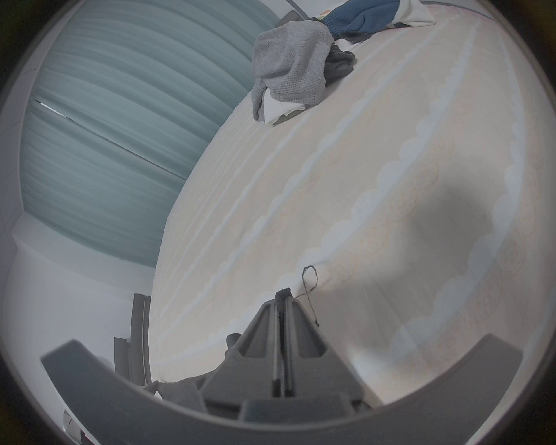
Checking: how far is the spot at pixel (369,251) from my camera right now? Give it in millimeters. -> 85 millimeters
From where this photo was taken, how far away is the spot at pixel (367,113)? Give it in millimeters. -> 117 millimeters
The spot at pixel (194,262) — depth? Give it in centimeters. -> 28.8 centimeters
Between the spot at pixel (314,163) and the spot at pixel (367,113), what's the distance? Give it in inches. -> 3.1 inches
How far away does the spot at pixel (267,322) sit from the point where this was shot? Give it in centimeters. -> 6.6 centimeters
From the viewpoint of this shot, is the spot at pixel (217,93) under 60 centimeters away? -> no
